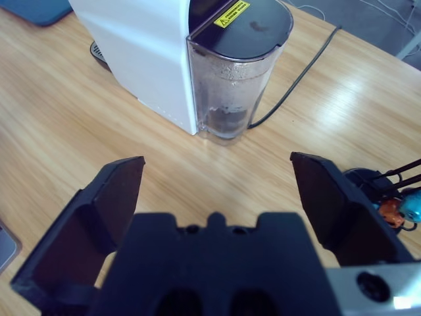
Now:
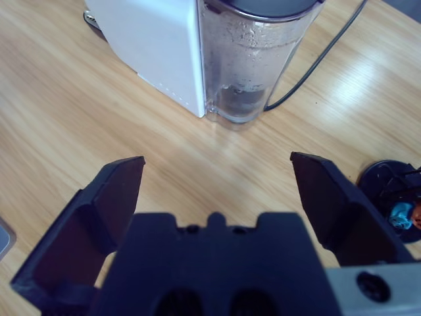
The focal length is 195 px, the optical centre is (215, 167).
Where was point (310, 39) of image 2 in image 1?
[286, 68]
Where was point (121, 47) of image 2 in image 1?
[124, 77]
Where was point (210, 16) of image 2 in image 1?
[198, 57]
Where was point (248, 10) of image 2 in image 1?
[225, 54]
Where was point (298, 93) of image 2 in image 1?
[277, 113]
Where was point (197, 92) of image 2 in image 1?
[190, 113]
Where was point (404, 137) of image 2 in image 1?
[372, 148]
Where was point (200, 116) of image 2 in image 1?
[193, 133]
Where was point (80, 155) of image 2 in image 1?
[85, 170]
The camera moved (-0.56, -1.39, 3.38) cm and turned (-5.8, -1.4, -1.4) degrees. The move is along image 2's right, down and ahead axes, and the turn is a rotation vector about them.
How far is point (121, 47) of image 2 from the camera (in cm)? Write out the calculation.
Match in image 1: (124, 77)
Lens distortion: small
Corrected for the turn = (124, 77) rotated by (5.8, 1.4, 1.4) degrees = (128, 51)
Disparity in x = 128 - 121 = 7 px, too small to triangulate
Estimated depth ≈ 26.1 cm
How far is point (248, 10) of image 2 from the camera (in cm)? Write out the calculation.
Match in image 1: (225, 54)
Lens distortion: small
Corrected for the turn = (225, 54) rotated by (5.8, 1.4, 1.4) degrees = (234, 26)
Disparity in y = 26 - 10 = 16 px
Pixels from centre = 26 - 167 = -141 px
Depth = (focal length * move down - pixels from centre * move ahead) / disparity = (195 * (-1.39) - (-141) * 3.38) / 16 = (-271.05 - (-476.58)) / 16 = 205.53 / 16 = 12.8 cm
